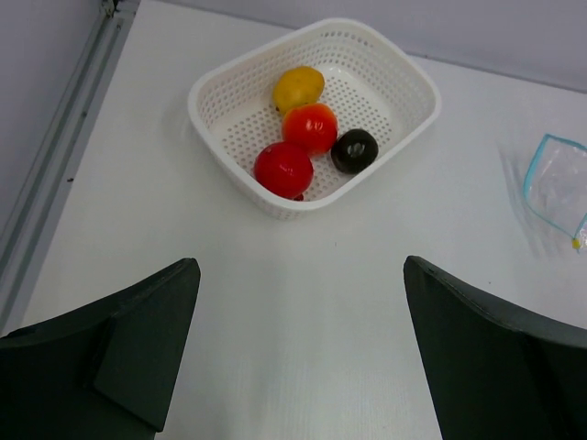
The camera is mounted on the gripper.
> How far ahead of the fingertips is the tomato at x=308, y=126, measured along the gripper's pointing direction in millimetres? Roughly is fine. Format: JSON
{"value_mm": 326}
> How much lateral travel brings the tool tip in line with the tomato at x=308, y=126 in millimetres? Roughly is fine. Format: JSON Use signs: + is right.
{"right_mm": 10}
